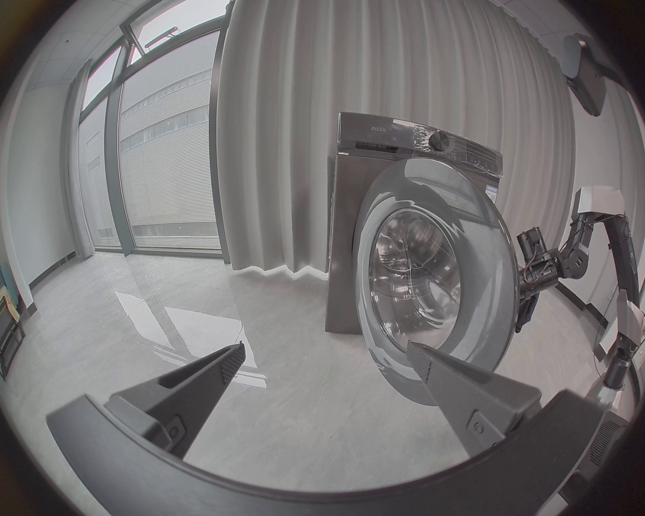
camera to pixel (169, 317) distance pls It's 73.6 centimeters away.
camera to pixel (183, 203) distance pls It's 118.3 centimeters away.
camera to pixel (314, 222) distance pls It's 106.8 centimeters away.
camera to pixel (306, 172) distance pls It's 94.6 centimeters away.
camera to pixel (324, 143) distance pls It's 83.4 centimeters away.
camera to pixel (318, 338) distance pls It's 74.2 centimeters away.
